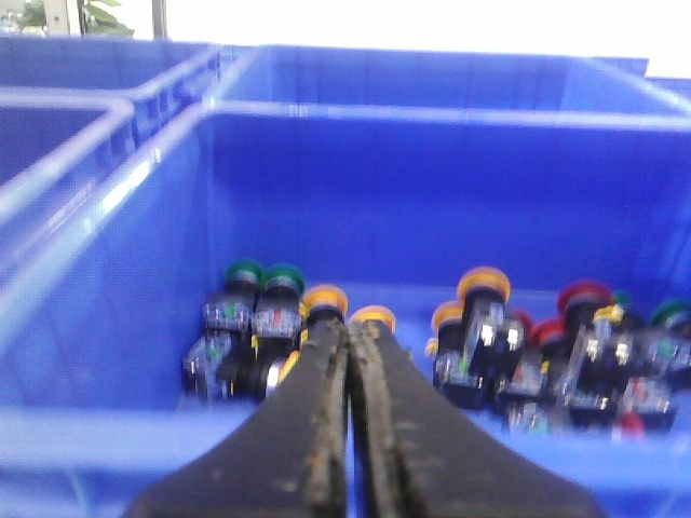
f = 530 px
Estimate the camera's range to pixel column 266, row 280. Give it in inches. Leave out the unit. 16.8
Camera distance of pixel column 207, row 337 in inches? Leave out the unit. 14.4
Between pixel column 75, row 244 and pixel column 249, row 160, which is further from where the shot was taken? pixel column 249, row 160
Find the depth of pixel column 474, row 150. Give it in inches. Leave out the unit. 16.2
